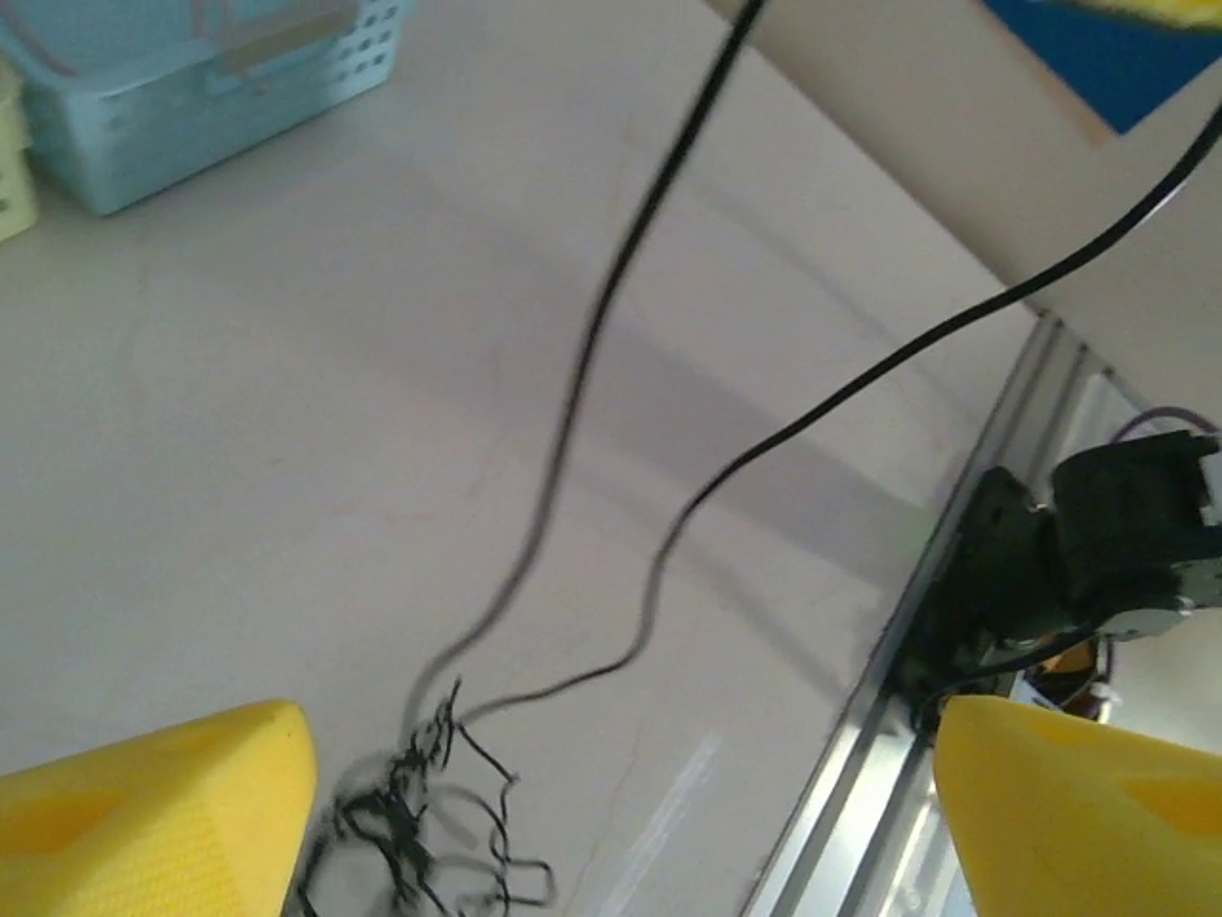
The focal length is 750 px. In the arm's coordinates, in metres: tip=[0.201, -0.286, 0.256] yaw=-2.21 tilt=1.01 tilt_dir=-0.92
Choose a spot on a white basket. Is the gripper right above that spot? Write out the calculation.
White basket: at (20, 211)
Where the gripper would land: (379, 824)
Offset right in the picture: about -0.185 m
Offset up in the picture: about 0.231 m
Picture right, in the arm's axes = (cos(yaw), sin(yaw)) = (cos(-2.21), sin(-2.21)) = (-0.597, -0.803)
Picture up, in the arm's axes = (-sin(yaw), cos(yaw)) = (0.803, -0.597)
Move = offset right * picture right + offset up * picture up = -0.185 * (-0.597, -0.803) + 0.231 * (0.803, -0.597) = (0.296, 0.011) m
Target = tip + move = (0.201, -0.286) + (0.296, 0.011) = (0.497, -0.275) m
Distance to move = sqrt(0.296^2 + 0.011^2) = 0.296 m
Lined up (within 0.02 m)? 0.296 >= 0.02, so no
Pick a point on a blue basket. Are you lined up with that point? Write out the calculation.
Blue basket: at (146, 90)
Where the gripper would land: (379, 824)
Offset right in the picture: about -0.139 m
Offset up in the picture: about 0.261 m
Picture right, in the arm's axes = (cos(yaw), sin(yaw)) = (cos(-2.21), sin(-2.21)) = (-0.597, -0.803)
Picture up, in the arm's axes = (-sin(yaw), cos(yaw)) = (0.803, -0.597)
Move = offset right * picture right + offset up * picture up = -0.139 * (-0.597, -0.803) + 0.261 * (0.803, -0.597) = (0.293, -0.044) m
Target = tip + move = (0.201, -0.286) + (0.293, -0.044) = (0.494, -0.330) m
Distance to move = sqrt(0.293^2 + (-0.044)^2) = 0.296 m
Lined up (within 0.02 m)? 0.296 >= 0.02, so no
